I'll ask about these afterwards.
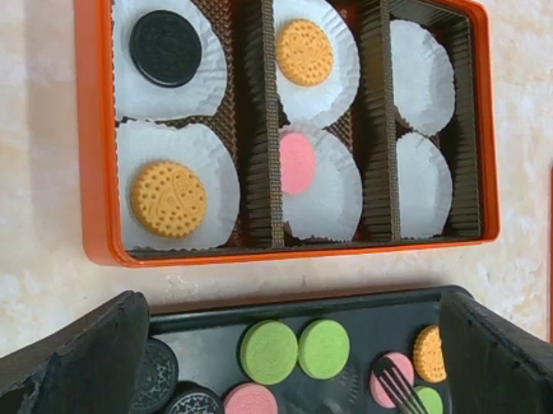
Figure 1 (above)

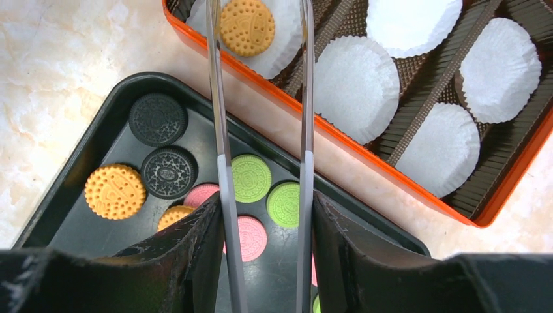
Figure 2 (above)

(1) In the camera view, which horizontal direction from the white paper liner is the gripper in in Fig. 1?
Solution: right
